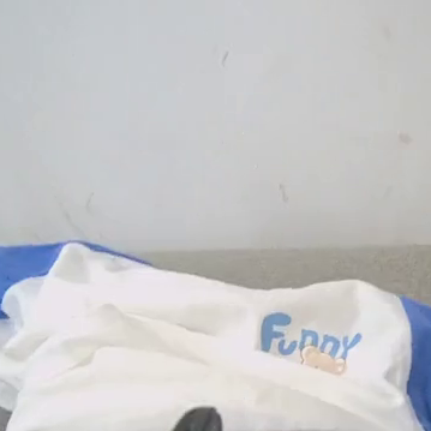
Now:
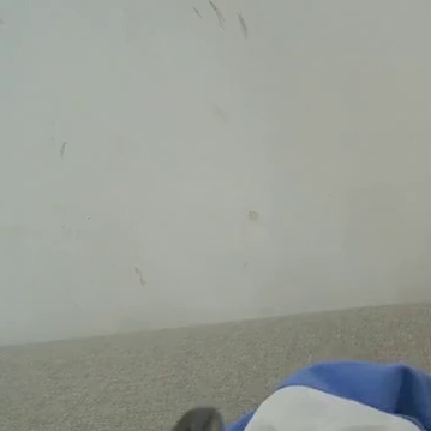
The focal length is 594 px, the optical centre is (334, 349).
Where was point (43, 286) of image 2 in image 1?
[190, 194]
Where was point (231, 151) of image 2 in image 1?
[391, 69]
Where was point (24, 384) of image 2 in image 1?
hidden
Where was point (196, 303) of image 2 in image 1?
[333, 222]
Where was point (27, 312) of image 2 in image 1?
[172, 218]
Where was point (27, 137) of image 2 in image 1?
[190, 43]
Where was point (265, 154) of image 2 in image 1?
[427, 74]
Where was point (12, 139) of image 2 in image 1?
[176, 45]
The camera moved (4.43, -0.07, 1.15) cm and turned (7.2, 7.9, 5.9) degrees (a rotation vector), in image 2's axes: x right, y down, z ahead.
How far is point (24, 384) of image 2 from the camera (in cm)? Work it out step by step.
In image 1: hidden, so can't triangulate
Depth by eye ≈ 40.2 cm
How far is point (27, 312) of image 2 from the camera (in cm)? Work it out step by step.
In image 1: (172, 218)
Lens distortion: small
With the camera's turn undone = (172, 218) rotated by (-7.2, -7.9, -5.9) degrees = (75, 312)
Parallax in x = 75 - 27 = 48 px
Pixels from centre = 75 - 334 = -259 px
Depth = (focal length * move right - pixels from centre * move ahead) / parallax = (594 * 4.43 - (-259) * 1.15) / 48 = (2631.42 - (-297.85)) / 48 = 2929.27 / 48 = 61.0 cm
